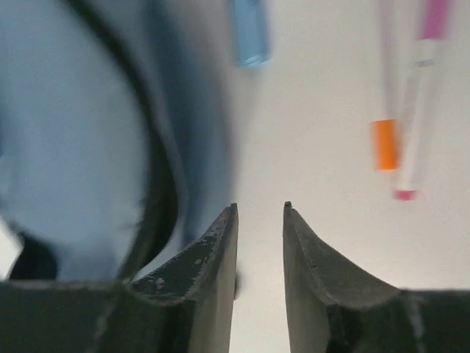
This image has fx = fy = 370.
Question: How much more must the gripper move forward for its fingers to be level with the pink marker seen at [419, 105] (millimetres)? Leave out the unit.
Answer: 83

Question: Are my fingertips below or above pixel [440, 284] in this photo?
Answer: above

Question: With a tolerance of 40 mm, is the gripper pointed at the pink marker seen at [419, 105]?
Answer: no

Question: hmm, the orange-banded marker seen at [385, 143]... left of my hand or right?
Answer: right

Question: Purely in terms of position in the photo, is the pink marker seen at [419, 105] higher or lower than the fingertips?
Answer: higher

